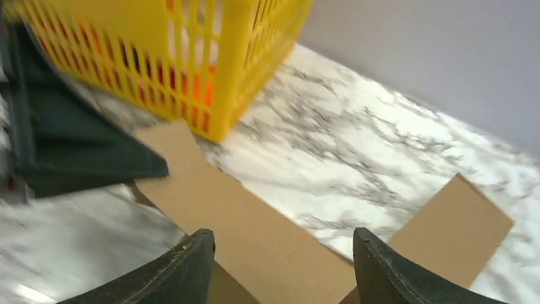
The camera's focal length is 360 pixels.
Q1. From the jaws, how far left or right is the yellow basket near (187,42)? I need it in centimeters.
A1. Close to 9.7 centimeters left.

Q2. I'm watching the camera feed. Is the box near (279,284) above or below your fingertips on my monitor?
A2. In the picture, the box near (279,284) is below the fingertips.

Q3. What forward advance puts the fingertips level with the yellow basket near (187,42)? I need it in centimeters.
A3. Around 24.9 centimeters forward.

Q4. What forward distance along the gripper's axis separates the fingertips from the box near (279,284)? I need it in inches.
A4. About 0.6 inches.

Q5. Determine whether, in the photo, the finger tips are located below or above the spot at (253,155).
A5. In the photo, the finger tips are below the spot at (253,155).

